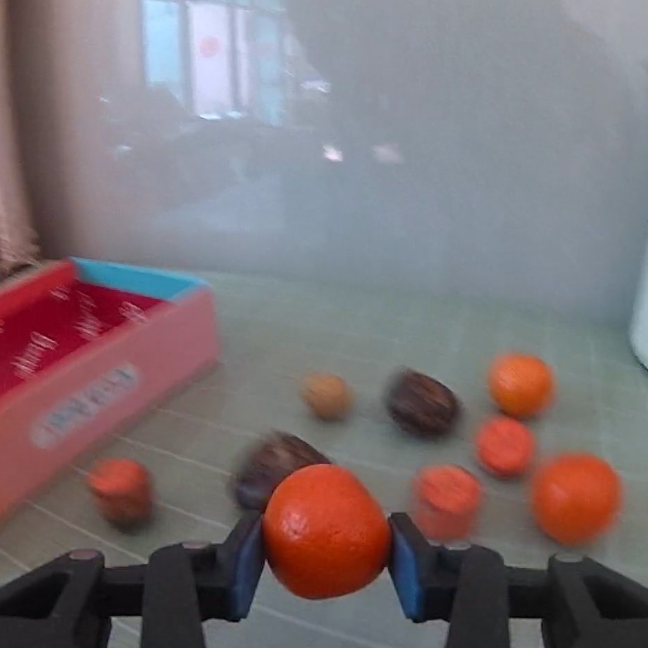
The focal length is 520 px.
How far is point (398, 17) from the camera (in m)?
0.370
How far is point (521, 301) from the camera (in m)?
0.464
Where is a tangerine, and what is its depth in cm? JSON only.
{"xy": [325, 529], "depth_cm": 11.1}
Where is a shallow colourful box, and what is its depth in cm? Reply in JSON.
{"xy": [102, 367], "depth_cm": 27.2}
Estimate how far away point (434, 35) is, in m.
0.368
